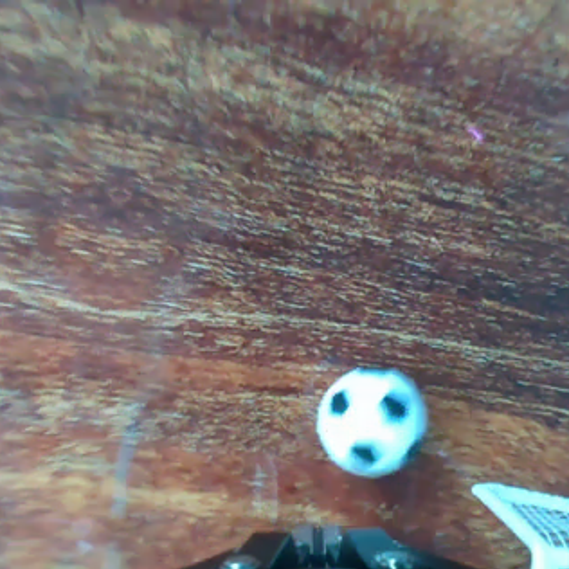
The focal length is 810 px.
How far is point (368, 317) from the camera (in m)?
0.290
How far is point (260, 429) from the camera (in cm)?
29.0
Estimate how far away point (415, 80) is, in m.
0.283
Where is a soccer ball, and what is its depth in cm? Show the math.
Position in the image: (373, 413)
Edges: (317, 424), (425, 424)
Apparent span = 425 - 317 = 108 px
Real span: about 3.7 cm
Distance = focal length * real span / apparent span = 810 * 3.7 / 108 = 27.8 cm
